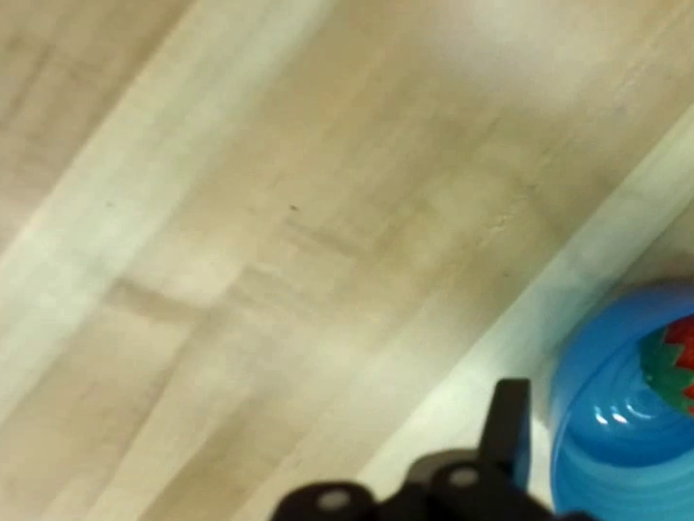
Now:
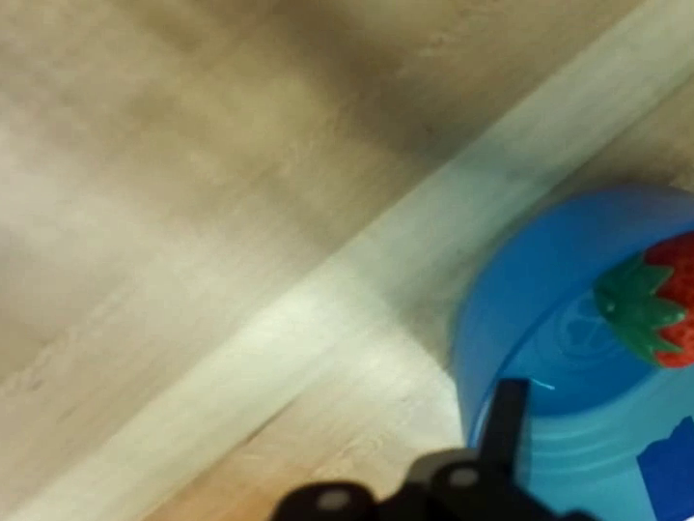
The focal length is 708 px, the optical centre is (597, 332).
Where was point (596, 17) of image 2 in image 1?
[606, 182]
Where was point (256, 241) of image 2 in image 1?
[412, 360]
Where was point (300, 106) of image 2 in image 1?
[427, 276]
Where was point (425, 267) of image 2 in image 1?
[521, 363]
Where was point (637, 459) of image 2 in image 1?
out of view
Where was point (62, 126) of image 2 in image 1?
[304, 310]
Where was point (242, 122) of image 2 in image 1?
[395, 291]
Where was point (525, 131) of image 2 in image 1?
[573, 263]
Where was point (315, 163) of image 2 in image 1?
[440, 307]
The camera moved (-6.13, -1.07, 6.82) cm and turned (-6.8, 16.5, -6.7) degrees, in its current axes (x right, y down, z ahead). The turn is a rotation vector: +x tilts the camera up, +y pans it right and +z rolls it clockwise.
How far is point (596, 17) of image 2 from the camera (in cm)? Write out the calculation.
In image 1: (606, 182)
Lens distortion: small
With the camera's turn undone = (606, 182) rotated by (6.8, -16.5, 6.7) degrees = (418, 74)
Shift in x = 418 − 596 = -178 px
Pixels from centre = 418 − 597 = -179 px
Depth = (focal length × move right − pixels from centre × move ahead) / shift = (708 × (-6.13) − (-179) × 6.82) / (-178) = (-4340.04 − (-1220.78)) / (-178) = -3119.26 / (-178) = 17.5 cm
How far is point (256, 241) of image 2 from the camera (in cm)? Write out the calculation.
In image 1: (412, 360)
Lens distortion: small
With the camera's turn undone = (412, 360) rotated by (6.8, -16.5, 6.7) degrees = (171, 236)
Shift in x = 171 − 256 = -85 px
Pixels from centre = 171 − 597 = -426 px
Depth = (focal length × move right − pixels from centre × move ahead) / shift = (708 × (-6.13) − (-426) × 6.82) / (-85) = (-4340.04 − (-2905.32)) / (-85) = -1434.72 / (-85) = 16.9 cm
